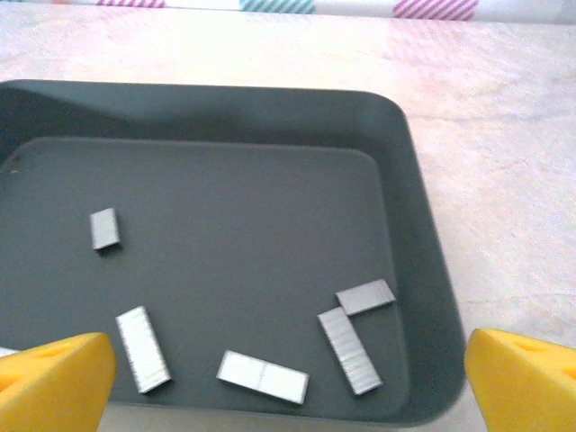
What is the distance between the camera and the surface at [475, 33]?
~37.2 centimeters
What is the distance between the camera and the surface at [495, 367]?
~8.1 centimeters
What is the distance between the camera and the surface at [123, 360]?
~15.5 centimeters
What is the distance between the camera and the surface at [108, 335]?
~16.1 centimeters
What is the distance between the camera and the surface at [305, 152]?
~24.7 centimeters
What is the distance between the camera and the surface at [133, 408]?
~14.5 centimeters
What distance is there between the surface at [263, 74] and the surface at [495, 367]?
~29.3 centimeters
